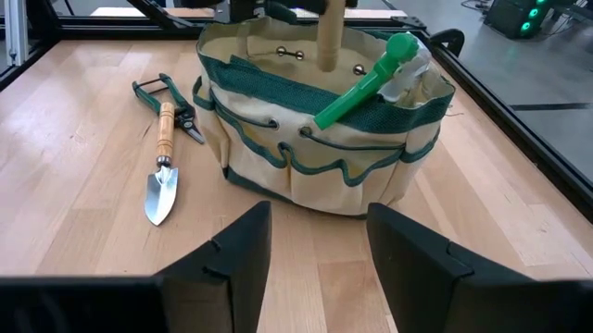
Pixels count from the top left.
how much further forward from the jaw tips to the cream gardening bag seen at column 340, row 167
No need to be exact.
12 centimeters
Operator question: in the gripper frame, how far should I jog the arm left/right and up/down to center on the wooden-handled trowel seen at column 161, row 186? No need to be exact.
left by 15 centimeters, down by 7 centimeters
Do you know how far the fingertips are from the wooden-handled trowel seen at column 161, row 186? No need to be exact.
25 centimeters
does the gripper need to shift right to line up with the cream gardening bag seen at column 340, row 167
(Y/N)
Y
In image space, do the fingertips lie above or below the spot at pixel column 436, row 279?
above
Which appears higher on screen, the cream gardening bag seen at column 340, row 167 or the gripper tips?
the cream gardening bag seen at column 340, row 167
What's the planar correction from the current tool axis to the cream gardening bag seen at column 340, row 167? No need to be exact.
right by 2 centimeters, down by 3 centimeters
